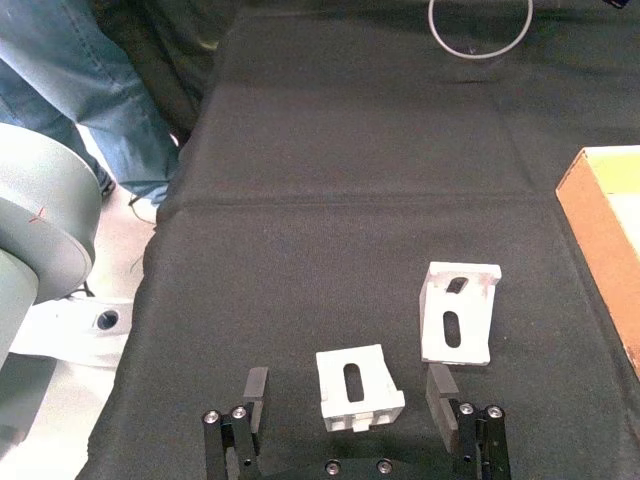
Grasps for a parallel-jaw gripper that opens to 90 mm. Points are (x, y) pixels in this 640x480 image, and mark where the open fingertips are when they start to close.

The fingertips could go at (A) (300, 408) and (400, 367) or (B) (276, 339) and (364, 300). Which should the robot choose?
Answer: A

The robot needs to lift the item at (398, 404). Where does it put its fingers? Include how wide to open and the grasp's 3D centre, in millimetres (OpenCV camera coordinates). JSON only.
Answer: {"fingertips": [[297, 391], [409, 378]], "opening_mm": 57, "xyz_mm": [18, 72, 198]}

